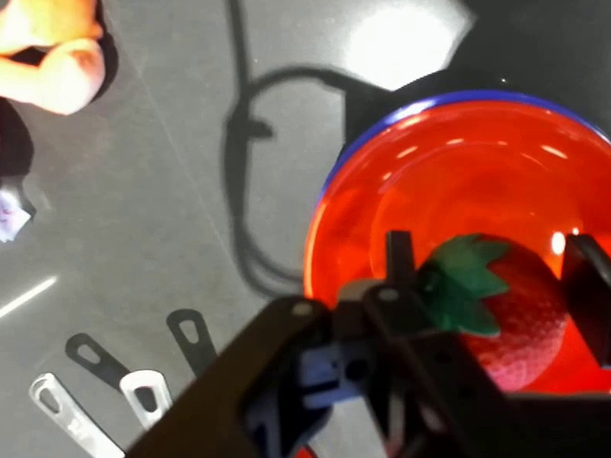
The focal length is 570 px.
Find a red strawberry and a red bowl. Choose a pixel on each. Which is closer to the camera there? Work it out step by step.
Red strawberry: at (517, 322), depth ~ 15.1 cm
Red bowl: at (436, 191), depth ~ 25.9 cm
Comparison: 15.1 < 25.9
Answer: red strawberry
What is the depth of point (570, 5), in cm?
23.9
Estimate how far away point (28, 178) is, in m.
0.28
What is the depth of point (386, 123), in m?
0.22
